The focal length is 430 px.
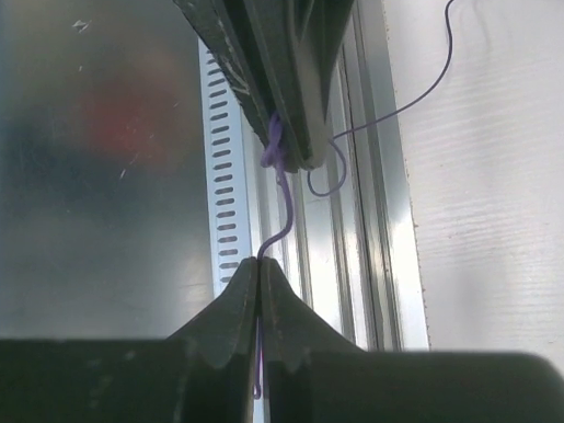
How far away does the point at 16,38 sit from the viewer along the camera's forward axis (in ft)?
1.661

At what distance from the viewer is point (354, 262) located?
317mm

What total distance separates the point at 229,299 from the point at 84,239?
0.366 meters

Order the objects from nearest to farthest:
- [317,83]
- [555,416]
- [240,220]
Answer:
1. [555,416]
2. [317,83]
3. [240,220]

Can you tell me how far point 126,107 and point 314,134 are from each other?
0.348 meters

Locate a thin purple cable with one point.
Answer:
(289, 210)

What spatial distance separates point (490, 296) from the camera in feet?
0.922

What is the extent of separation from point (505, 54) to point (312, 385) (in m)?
0.327

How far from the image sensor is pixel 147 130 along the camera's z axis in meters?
0.407

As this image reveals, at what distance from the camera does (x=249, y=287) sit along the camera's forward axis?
4.49 inches

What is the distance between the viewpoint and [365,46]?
33.7 centimetres

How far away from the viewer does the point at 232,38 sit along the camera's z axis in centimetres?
10.8

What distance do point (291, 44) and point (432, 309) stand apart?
237 millimetres

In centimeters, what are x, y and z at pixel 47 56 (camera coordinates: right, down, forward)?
(-26.9, -17.8, 47.9)

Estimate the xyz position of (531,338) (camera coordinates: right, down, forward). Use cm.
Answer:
(15.5, 7.9, 26.9)

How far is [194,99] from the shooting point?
391 mm

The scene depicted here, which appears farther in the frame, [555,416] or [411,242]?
[411,242]

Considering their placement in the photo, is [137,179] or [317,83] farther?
[137,179]
